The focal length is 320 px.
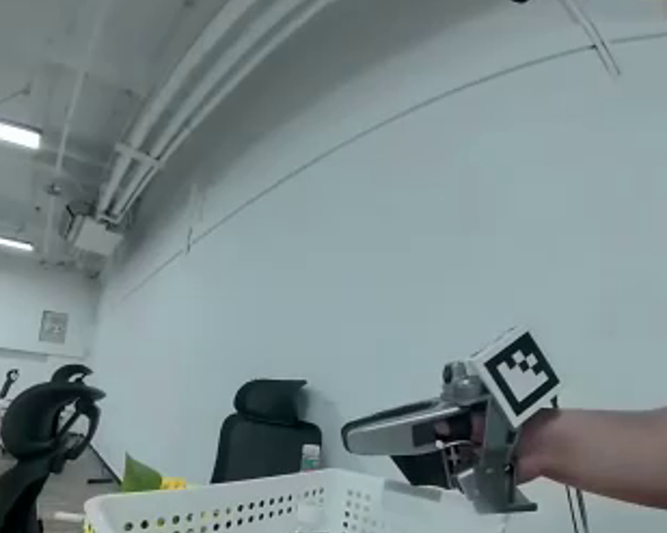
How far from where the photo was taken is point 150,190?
390.6cm

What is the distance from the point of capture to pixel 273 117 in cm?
206.6

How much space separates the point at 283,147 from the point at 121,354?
9.580ft

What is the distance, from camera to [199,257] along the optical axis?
2208 mm

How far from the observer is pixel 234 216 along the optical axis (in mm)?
2016

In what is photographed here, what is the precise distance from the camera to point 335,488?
395mm

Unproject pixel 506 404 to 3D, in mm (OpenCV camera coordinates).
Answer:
(140, 101, 228)

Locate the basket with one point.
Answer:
(242, 512)

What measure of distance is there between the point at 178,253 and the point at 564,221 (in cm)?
253.4

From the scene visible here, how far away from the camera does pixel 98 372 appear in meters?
4.01

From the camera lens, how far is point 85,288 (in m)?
5.06

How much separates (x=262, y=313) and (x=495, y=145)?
3.774ft

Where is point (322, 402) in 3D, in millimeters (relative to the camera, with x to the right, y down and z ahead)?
(-35, 488, 1110)

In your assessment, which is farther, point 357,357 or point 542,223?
point 357,357

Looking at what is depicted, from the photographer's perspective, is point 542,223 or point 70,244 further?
point 70,244

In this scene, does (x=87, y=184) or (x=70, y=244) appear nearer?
(x=87, y=184)

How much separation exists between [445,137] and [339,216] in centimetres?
48.9

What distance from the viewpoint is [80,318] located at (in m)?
4.86
